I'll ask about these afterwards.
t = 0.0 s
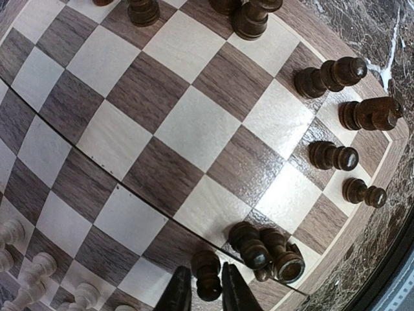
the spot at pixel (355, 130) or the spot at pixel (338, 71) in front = spot at pixel (338, 71)
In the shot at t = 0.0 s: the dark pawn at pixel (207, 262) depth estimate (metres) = 0.092
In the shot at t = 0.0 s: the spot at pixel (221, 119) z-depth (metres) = 0.104
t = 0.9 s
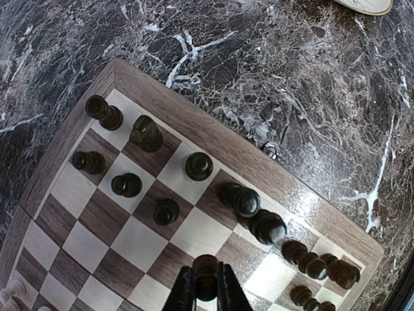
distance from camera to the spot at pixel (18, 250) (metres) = 0.132
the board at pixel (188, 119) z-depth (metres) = 0.147
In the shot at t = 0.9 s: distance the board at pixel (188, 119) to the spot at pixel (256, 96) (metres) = 0.066
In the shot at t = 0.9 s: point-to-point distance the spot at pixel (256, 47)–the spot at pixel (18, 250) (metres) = 0.278
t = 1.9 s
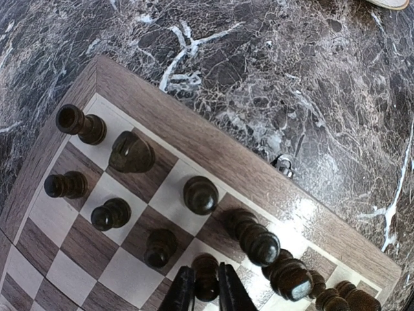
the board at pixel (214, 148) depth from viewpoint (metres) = 0.118
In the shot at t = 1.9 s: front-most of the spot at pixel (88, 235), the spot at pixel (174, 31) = spot at pixel (88, 235)
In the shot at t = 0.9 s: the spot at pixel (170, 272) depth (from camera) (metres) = 0.136
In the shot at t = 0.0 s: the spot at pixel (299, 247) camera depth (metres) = 0.114
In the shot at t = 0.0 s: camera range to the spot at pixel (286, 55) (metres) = 0.104
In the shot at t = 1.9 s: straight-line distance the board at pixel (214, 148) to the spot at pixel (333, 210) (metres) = 0.105
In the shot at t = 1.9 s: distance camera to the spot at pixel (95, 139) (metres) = 0.111
